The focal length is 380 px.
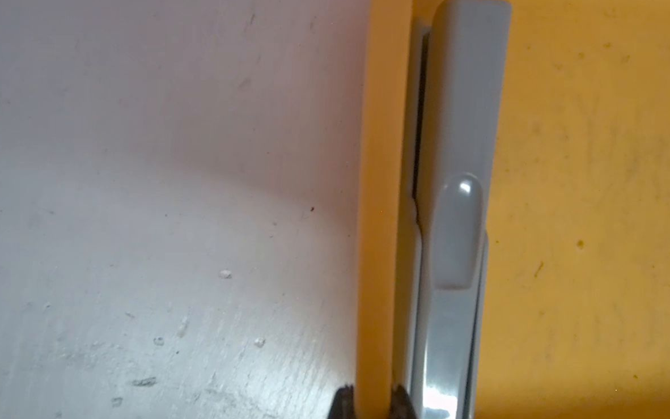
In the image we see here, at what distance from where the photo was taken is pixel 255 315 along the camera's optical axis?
149 mm

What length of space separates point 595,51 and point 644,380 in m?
0.148

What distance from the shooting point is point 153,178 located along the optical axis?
136 millimetres

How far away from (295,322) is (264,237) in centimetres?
3.4

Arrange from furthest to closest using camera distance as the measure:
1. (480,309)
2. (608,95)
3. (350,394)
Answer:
(608,95), (480,309), (350,394)

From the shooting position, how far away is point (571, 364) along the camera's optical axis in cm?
16.9

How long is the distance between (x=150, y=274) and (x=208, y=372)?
4.2 centimetres

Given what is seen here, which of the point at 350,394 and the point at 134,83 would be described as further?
the point at 134,83

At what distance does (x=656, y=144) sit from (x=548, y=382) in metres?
0.110

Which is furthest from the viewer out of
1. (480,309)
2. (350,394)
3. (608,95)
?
(608,95)

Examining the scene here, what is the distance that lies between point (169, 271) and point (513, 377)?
5.92 inches

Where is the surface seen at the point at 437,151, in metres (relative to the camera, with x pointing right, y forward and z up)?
(0.032, 0.115, 0.017)

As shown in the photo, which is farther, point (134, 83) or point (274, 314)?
point (274, 314)

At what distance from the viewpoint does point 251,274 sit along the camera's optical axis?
146 mm

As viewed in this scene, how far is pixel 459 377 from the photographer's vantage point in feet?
0.429

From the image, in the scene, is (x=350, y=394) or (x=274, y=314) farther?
(x=274, y=314)

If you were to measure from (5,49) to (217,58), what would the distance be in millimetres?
62

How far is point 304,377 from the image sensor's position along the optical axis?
157mm

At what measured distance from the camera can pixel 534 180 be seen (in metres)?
0.152

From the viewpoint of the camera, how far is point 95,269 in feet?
0.456

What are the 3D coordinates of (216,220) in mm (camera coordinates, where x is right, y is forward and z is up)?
(-42, 141, -4)

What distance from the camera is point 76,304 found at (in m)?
0.140

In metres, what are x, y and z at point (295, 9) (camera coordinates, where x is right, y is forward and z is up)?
(-0.013, 0.132, 0.065)
